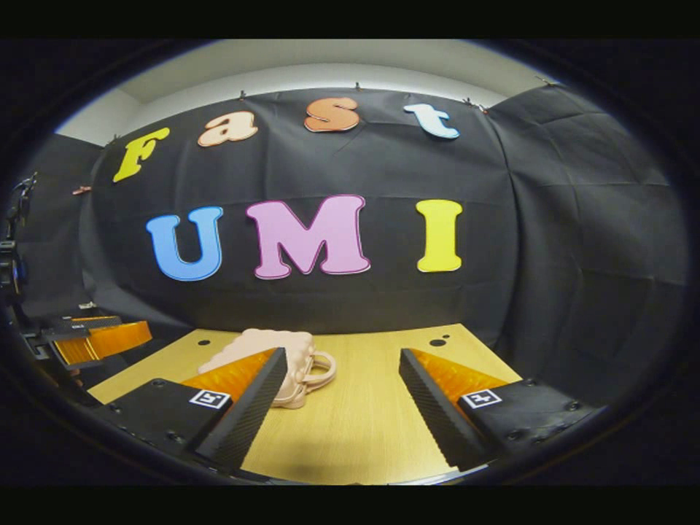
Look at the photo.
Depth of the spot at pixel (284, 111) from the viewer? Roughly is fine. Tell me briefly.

Relative to the camera, the spot at pixel (284, 111) sits at a depth of 26 inches.

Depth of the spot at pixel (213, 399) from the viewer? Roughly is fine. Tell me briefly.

Relative to the camera, the spot at pixel (213, 399) sits at a depth of 3 inches.

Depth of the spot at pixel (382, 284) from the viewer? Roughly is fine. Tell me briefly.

Relative to the camera, the spot at pixel (382, 284) sits at a depth of 30 inches.

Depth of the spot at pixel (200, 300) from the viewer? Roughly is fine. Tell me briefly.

Relative to the camera, the spot at pixel (200, 300) sits at a depth of 28 inches.

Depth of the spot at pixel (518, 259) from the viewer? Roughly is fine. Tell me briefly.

Relative to the camera, the spot at pixel (518, 259) sits at a depth of 32 inches.

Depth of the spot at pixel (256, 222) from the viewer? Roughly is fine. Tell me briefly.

Relative to the camera, the spot at pixel (256, 222) sits at a depth of 27 inches.

